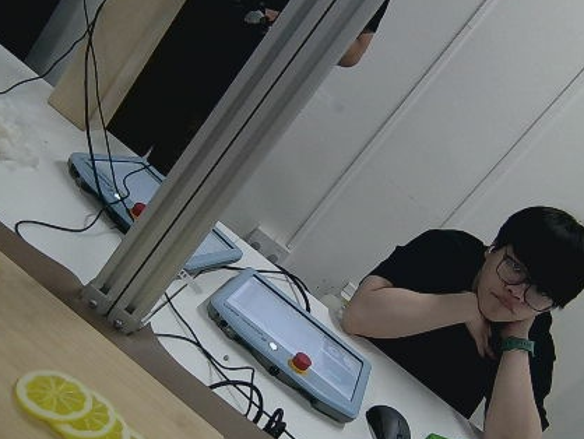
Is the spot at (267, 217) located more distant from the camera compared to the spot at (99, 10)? yes
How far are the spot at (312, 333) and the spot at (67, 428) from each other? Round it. 0.7 m
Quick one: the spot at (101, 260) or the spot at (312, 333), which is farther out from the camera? the spot at (312, 333)
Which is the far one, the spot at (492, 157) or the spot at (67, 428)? the spot at (492, 157)
